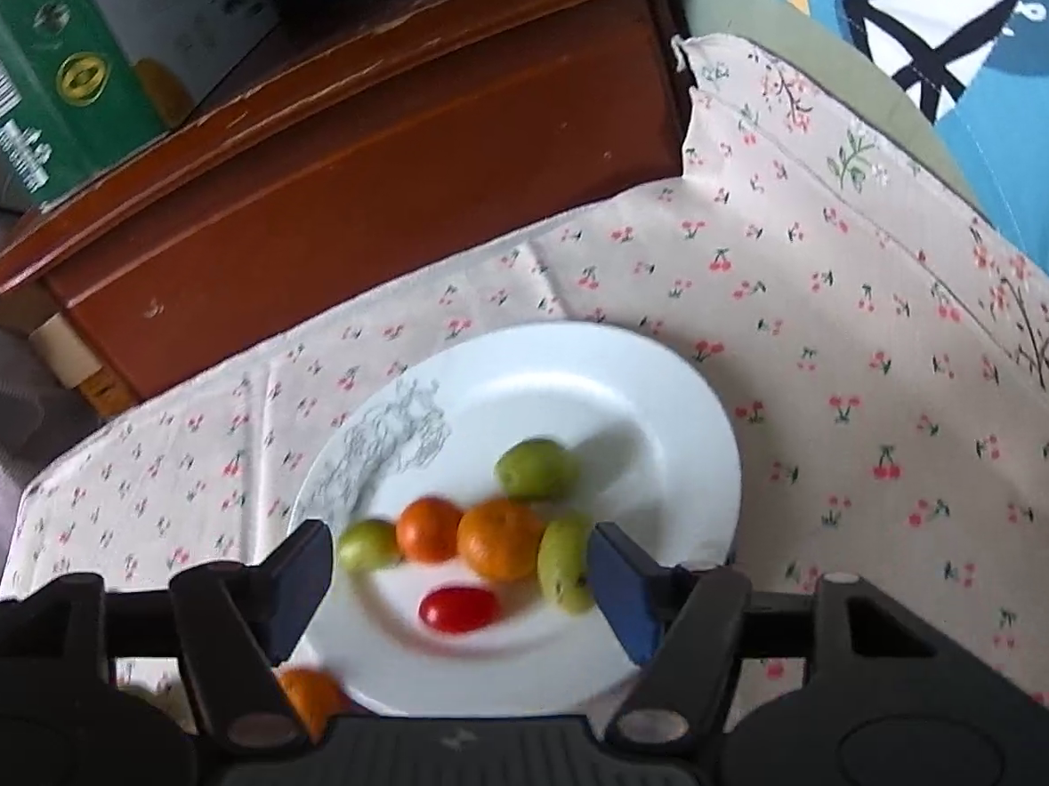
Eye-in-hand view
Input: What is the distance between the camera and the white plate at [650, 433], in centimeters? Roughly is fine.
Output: 28 cm.
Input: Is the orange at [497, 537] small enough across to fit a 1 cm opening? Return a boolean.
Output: false
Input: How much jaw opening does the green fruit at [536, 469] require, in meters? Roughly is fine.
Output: I'd say 0.04 m.
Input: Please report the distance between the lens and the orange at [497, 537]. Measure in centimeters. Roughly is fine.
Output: About 25 cm from the camera.
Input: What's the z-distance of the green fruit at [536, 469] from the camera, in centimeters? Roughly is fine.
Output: 27 cm, roughly.
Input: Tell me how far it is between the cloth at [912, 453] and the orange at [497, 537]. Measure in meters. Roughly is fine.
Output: Looks like 0.18 m.
